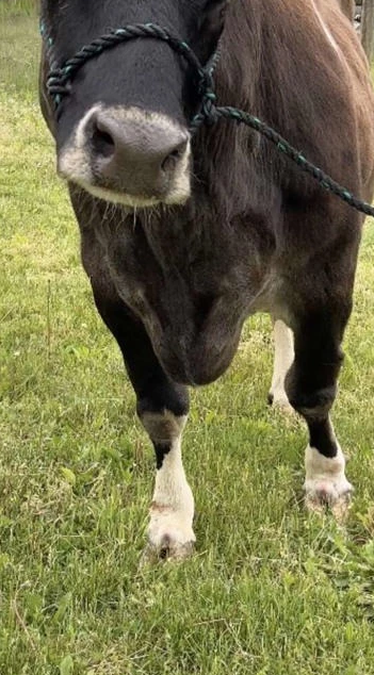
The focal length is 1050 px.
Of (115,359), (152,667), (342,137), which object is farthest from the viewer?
(115,359)

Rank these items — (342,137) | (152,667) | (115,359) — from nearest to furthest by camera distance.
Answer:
(152,667) → (342,137) → (115,359)

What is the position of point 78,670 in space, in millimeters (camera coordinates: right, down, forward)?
(-292, 899, 2853)

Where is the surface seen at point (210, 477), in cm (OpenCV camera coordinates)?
(9, 53, 398)

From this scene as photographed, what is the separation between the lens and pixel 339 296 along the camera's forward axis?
362 centimetres

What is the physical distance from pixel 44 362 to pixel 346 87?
2152 millimetres

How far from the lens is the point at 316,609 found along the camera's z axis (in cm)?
313

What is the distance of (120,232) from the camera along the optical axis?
10.1 feet

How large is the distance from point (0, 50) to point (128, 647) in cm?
1405

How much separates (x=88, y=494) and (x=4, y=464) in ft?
1.21

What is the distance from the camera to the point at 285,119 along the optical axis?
325 cm

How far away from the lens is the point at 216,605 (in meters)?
3.12

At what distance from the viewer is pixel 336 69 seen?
3.52 meters

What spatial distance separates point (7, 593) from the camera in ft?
10.5

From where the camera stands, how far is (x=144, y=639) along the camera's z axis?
3019 millimetres

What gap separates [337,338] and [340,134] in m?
0.74

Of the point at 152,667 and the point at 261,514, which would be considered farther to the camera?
the point at 261,514

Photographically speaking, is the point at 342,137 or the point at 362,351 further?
the point at 362,351

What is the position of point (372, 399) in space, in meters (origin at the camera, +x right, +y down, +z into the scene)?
(0.84, 0.28, 4.73)

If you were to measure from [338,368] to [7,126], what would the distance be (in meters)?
7.89

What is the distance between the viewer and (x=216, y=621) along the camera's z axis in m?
3.08

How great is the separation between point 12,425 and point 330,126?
187cm

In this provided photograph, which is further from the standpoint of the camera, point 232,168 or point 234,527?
point 234,527
